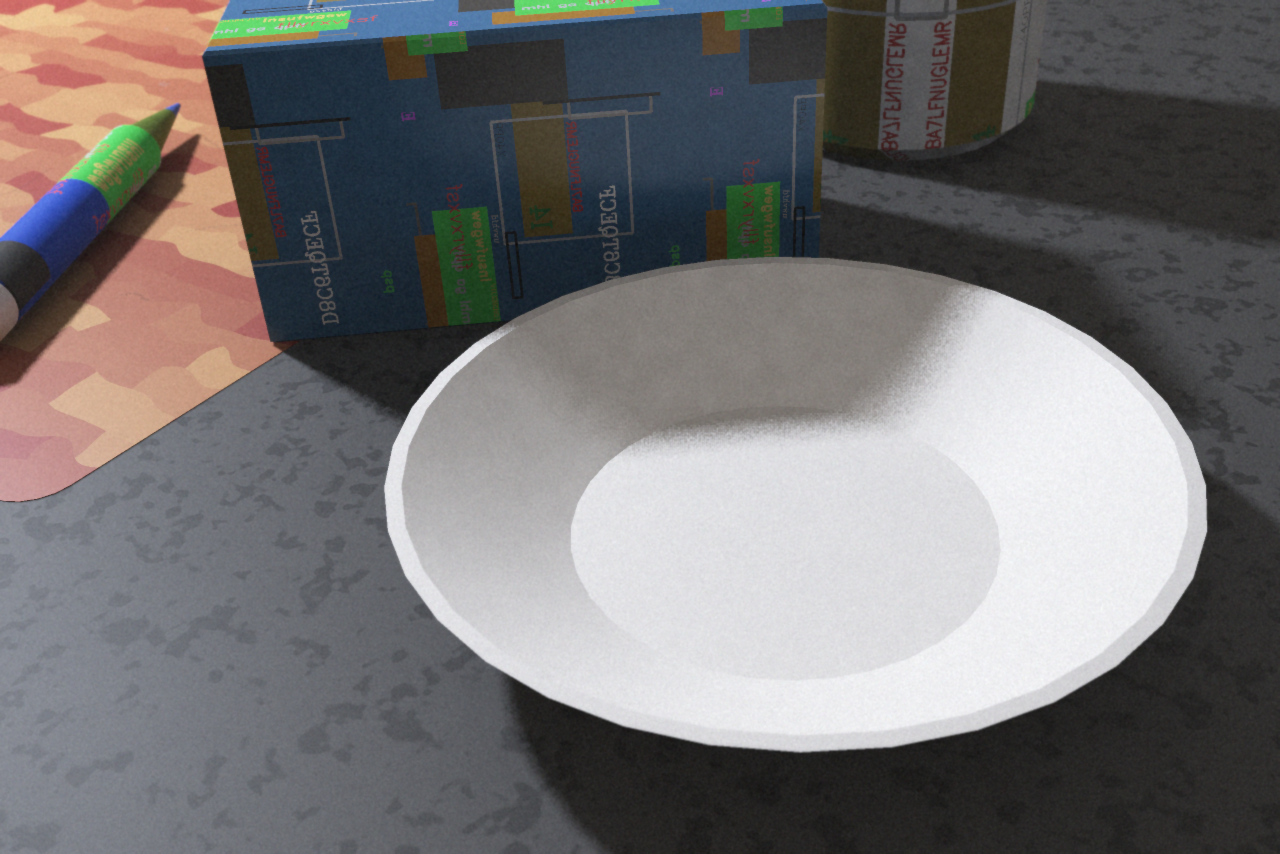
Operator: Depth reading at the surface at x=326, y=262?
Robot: Roughly 31.3 cm.
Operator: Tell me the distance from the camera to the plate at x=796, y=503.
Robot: It's roughly 25.8 cm from the lens.
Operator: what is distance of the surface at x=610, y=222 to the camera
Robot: It's roughly 31.5 cm from the lens.
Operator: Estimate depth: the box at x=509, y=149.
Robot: The depth is 30.2 cm.
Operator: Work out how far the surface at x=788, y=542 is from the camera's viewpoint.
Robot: It's 24.9 cm away.
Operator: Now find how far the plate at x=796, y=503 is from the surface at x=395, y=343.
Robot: They're about 11.5 cm apart.
